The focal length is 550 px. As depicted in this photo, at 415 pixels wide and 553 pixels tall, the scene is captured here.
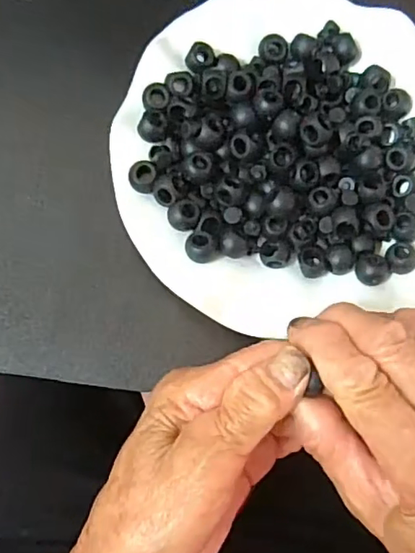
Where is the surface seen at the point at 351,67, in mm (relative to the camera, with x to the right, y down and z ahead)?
(78, -112, 297)

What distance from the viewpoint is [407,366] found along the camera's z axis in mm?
191

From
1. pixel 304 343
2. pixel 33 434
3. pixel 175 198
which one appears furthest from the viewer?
pixel 33 434

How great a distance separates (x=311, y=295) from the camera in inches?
10.61

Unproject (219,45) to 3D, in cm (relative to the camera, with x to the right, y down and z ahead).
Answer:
(0.7, -12.0, 29.3)

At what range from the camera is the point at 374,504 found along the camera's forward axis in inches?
8.02

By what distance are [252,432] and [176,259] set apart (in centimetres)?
10.0

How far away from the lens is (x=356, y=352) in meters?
0.20

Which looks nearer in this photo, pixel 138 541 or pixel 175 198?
pixel 138 541

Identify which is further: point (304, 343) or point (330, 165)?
point (330, 165)

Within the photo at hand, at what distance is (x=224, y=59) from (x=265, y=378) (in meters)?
0.17

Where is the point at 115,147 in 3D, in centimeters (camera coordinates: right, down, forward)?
(-4.4, -6.2, 27.0)

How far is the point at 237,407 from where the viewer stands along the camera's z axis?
0.661ft

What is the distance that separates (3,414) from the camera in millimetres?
491

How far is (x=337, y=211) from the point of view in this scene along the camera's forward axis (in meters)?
0.26

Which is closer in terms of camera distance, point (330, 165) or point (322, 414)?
point (322, 414)

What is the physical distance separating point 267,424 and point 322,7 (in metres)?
0.22

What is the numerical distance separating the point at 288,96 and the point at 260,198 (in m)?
0.05

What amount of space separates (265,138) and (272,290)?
0.08 m

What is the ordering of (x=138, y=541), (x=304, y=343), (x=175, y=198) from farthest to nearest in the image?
(x=175, y=198)
(x=304, y=343)
(x=138, y=541)

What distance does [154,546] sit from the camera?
191mm

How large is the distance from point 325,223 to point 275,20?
0.379 ft

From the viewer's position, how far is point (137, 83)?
0.930 ft
